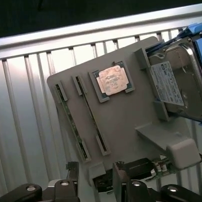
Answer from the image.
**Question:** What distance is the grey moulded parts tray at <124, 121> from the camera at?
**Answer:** 14.0 inches

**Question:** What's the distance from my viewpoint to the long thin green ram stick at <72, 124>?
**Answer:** 13.0 inches

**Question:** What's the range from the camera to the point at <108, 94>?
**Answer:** 13.3 inches

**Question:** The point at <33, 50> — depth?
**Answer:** 13.3 inches

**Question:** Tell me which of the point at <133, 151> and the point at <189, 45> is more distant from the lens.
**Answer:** The point at <133, 151>

